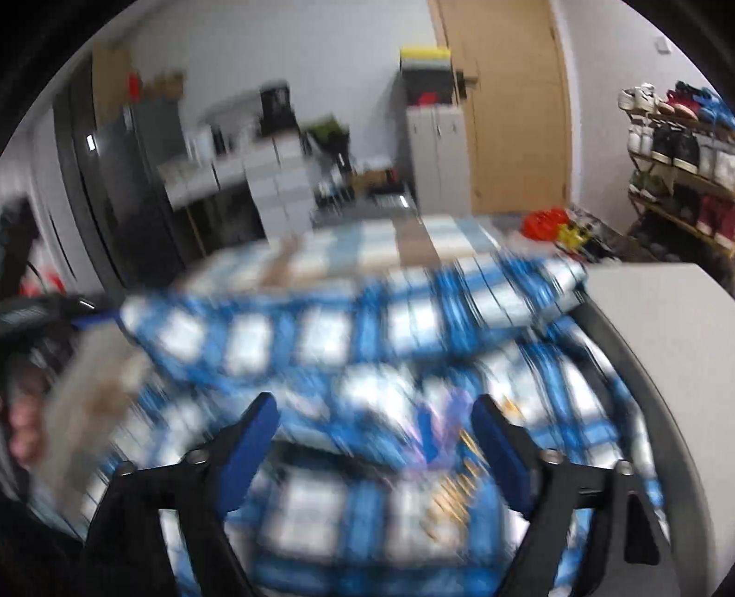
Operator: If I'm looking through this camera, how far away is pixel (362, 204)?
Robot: Roughly 117.3 cm.
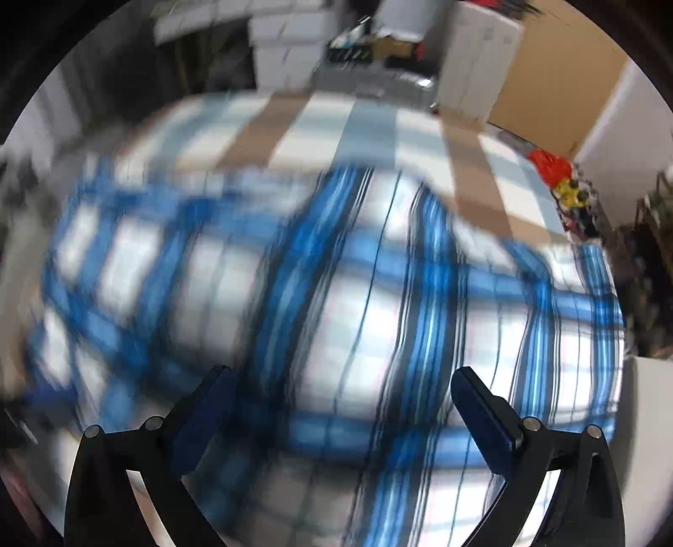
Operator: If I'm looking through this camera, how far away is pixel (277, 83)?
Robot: Roughly 91.3 cm.
